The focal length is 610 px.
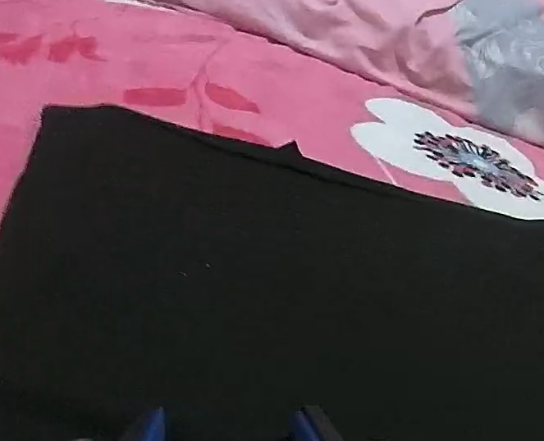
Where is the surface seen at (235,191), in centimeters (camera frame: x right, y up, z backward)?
(-1.7, 1.4, -29.6)

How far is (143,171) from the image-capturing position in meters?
0.28

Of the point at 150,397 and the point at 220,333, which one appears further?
the point at 220,333

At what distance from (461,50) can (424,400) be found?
21.92 inches

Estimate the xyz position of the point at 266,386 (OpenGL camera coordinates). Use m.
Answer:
(-0.001, -0.050, -0.180)

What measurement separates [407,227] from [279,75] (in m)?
0.28

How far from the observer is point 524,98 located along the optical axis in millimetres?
659

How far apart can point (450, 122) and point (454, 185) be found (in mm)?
193

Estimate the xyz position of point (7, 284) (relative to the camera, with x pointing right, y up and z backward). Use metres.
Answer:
(-0.086, -0.020, -0.185)

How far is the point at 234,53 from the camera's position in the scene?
1.859 ft

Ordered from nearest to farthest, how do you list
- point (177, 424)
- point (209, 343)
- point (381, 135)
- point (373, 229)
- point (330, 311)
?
point (177, 424) < point (209, 343) < point (330, 311) < point (373, 229) < point (381, 135)

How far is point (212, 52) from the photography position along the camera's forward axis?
553 mm

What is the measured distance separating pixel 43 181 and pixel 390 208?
0.615ft

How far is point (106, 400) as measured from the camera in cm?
15.3

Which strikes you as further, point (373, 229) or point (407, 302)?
point (373, 229)

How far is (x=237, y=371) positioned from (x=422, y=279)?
0.415ft

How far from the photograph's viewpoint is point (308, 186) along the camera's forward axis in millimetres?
330

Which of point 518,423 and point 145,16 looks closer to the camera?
point 518,423

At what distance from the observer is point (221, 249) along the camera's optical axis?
247 millimetres

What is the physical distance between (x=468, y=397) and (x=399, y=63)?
512mm

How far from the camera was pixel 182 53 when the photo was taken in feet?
1.73

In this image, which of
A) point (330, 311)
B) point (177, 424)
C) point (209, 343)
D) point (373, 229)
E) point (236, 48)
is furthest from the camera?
point (236, 48)

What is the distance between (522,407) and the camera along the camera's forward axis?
0.693ft
